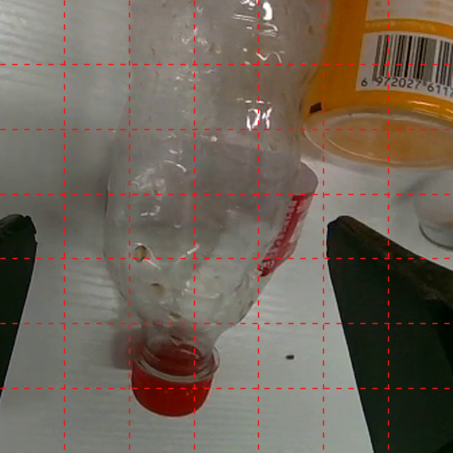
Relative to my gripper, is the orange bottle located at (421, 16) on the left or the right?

right

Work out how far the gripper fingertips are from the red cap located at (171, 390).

approx. 6.8 cm

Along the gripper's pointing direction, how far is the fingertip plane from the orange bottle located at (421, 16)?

approx. 5.6 cm

